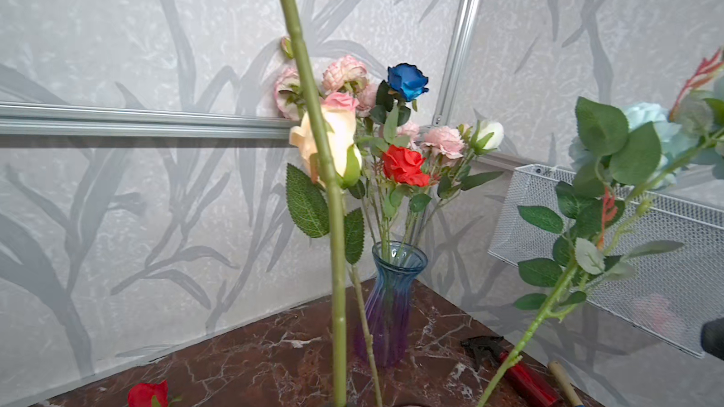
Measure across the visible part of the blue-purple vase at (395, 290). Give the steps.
Actual span ~ 23.1 cm
Edge pixels: (387, 366), (401, 242)
Apparent span = sqrt((401 - 387)**2 + (366 - 242)**2) = 125 px
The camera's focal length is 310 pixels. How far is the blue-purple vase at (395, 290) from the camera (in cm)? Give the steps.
Distance from the camera = focal length * actual span / apparent span = 310 * 23.1 / 125 = 57.3 cm
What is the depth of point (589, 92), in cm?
57.8
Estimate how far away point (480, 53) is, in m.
0.717
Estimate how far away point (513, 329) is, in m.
0.770
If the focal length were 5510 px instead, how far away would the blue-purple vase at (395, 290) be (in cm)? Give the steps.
Distance from the camera = focal length * actual span / apparent span = 5510 * 23.1 / 125 = 1018.2 cm
